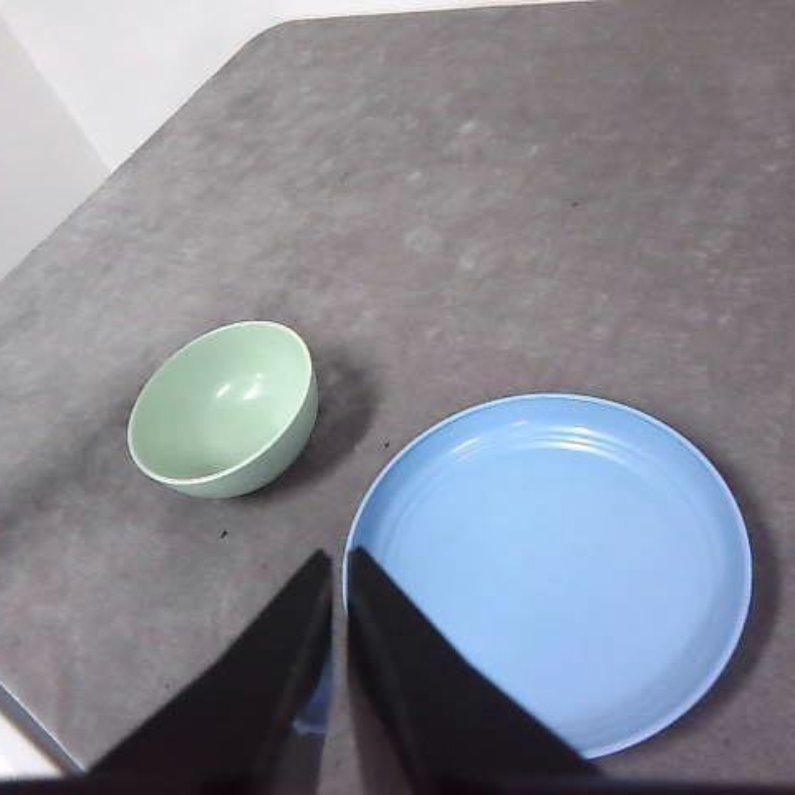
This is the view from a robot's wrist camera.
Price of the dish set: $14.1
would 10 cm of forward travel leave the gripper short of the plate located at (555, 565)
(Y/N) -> Y.
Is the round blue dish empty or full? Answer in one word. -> Empty
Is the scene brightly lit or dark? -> Brightly lit
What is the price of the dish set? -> $14.1
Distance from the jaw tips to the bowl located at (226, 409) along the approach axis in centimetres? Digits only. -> 41.2
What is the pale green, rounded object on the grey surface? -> A bowl
